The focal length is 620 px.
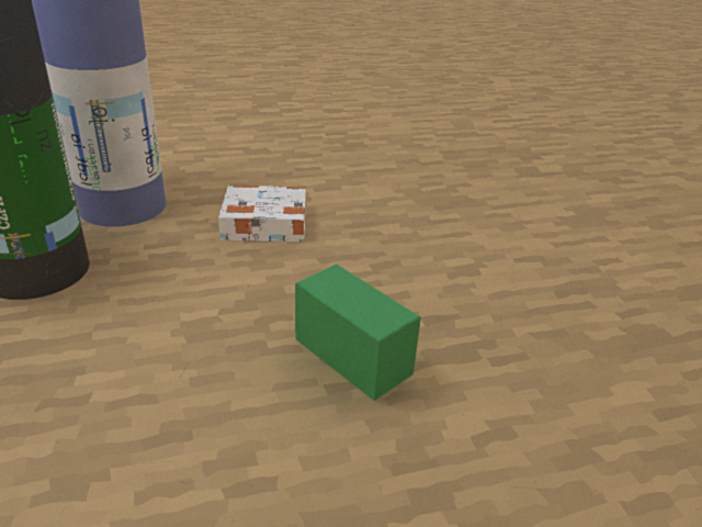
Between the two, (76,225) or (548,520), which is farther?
(76,225)

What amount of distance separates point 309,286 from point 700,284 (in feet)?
1.24

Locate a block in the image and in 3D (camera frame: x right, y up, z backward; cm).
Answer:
(357, 329), at (0.4, -4.5, -41.5)

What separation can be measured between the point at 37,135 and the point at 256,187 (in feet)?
0.76

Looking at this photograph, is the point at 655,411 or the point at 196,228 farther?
the point at 196,228

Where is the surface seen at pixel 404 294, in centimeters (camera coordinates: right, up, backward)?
(4.7, -2.7, -54.0)

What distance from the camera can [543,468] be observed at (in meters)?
0.39

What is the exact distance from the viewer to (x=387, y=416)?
420 millimetres

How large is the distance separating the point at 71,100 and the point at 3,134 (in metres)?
0.12

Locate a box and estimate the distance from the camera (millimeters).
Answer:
(263,213), 599 millimeters

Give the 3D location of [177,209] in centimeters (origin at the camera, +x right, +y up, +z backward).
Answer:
(-18.4, 5.8, -65.3)

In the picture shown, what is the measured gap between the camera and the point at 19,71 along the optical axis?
0.43 metres

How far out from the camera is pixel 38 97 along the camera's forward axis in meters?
0.45

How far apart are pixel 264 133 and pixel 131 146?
0.28 metres

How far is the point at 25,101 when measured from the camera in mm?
442

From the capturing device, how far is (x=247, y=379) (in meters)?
0.44

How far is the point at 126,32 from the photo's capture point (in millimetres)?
536

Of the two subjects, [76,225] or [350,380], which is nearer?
[350,380]

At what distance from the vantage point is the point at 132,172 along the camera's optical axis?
595 mm
